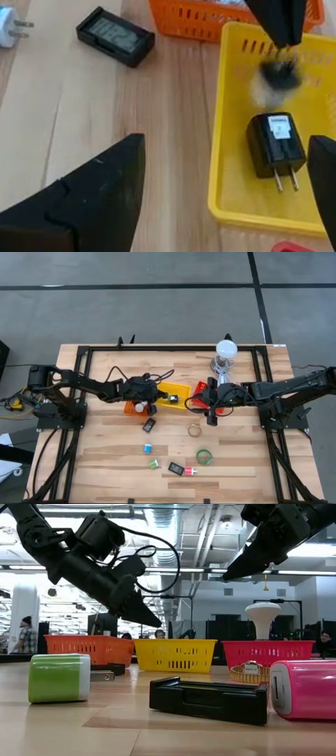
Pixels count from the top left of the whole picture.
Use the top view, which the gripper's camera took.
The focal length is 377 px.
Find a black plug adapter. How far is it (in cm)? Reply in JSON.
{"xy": [276, 145], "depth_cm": 26.2}
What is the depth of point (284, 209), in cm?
26.8
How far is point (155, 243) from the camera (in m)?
0.25
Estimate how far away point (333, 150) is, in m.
0.09
